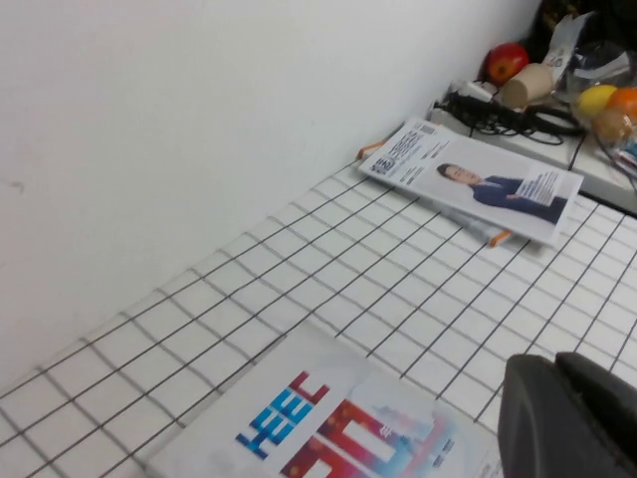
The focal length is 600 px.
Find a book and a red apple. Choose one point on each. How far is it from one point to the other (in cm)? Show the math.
Book: pixel (327, 427), depth ≈ 55.8 cm
Red apple: pixel (506, 62), depth ≈ 120.2 cm
Offset across the image ≈ 64.9 cm
Depth offset = 120.2 - 55.8 = 64.4 cm
Straight-line distance = sqrt(offset across the image^2 + depth offset^2) = sqrt(64.9^2 + 64.4^2) = 91.4 cm
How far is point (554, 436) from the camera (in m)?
0.081
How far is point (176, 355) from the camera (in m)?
0.609
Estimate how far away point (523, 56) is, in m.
1.206
